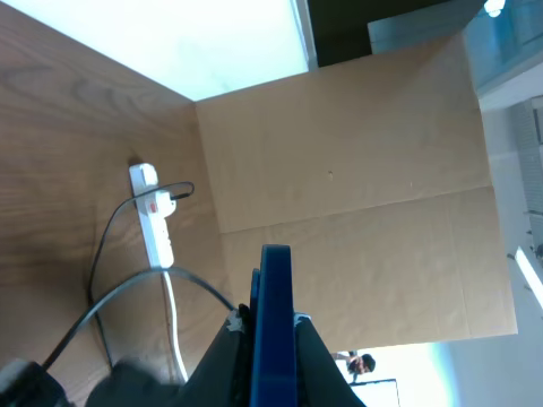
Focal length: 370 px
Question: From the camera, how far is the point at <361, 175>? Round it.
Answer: 100 cm

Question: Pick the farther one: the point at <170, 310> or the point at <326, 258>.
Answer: The point at <326, 258>

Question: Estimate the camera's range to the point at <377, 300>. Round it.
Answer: 101 cm

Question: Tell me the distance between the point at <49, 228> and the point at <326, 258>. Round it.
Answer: 73 cm

